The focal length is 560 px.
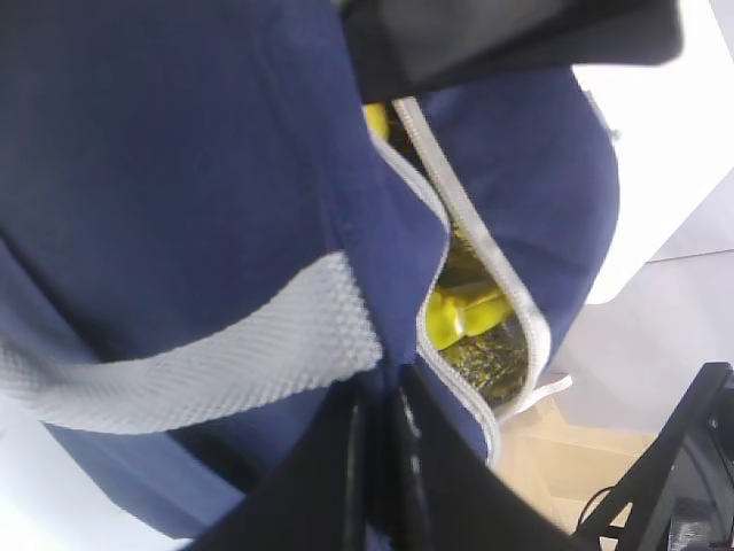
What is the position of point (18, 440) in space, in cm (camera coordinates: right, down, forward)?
(-14.8, 7.8, 24.1)

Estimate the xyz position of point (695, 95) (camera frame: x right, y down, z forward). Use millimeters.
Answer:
(354, -173, 613)

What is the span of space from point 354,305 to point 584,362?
1.297 metres

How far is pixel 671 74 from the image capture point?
587 mm

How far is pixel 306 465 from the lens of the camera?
7.9 cm

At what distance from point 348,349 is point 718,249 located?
0.963 m

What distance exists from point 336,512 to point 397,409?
0.030m

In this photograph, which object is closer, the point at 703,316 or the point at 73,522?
the point at 73,522

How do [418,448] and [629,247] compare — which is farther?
[629,247]

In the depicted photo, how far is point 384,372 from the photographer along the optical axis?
0.101 m

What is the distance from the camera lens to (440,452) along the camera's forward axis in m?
0.083

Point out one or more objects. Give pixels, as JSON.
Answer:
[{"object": "grey webbing handle", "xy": [196, 362]}, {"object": "banana", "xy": [465, 320]}]

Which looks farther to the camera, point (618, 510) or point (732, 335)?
point (732, 335)

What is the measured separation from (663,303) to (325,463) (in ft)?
3.597

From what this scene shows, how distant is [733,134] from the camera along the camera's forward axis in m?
0.660

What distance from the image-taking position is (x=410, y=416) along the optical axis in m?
0.093

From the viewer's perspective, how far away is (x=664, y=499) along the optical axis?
50.6 cm

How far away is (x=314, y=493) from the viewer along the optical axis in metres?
0.072
